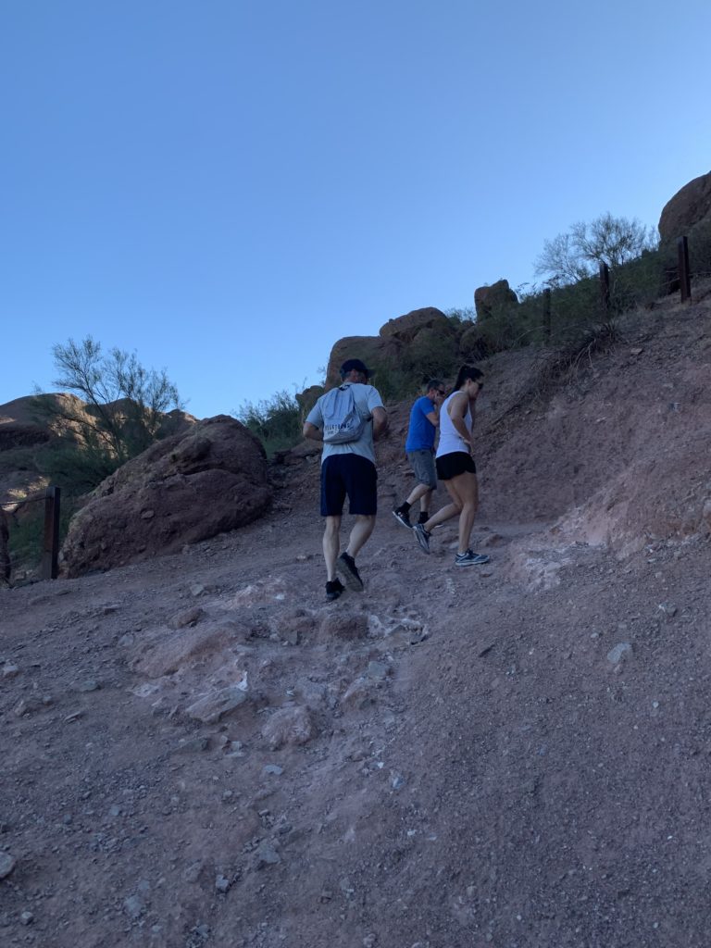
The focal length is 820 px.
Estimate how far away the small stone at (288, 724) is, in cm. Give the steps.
Endpoints: (261, 733), (313, 721)
Actual size ≈ 24.5 cm
Apparent size = √((313 - 261)² + (733 - 721)²) = 53 px
Depth = focal length · actual size / apparent size = 820 · 24.5 / 53 = 379.1 cm
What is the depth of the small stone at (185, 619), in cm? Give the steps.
Endpoints: (169, 623), (206, 612)
Actual size ≈ 24.7 cm
Apparent size = √((206 - 169)² + (623 - 612)²) = 39 px
Depth = focal length · actual size / apparent size = 820 · 24.7 / 39 = 519.3 cm
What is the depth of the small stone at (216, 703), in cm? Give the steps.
Endpoints: (192, 720), (241, 689)
Actual size ≈ 28.7 cm
Apparent size = √((241 - 192)² + (720 - 689)²) = 58 px
Depth = focal length · actual size / apparent size = 820 · 28.7 / 58 = 405.8 cm
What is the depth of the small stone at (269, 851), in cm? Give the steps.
Endpoints: (265, 839), (265, 866)
Actual size ≈ 9.9 cm
Apparent size = 866 - 839 = 27 px
Depth = focal length · actual size / apparent size = 820 · 9.9 / 27 = 300.7 cm
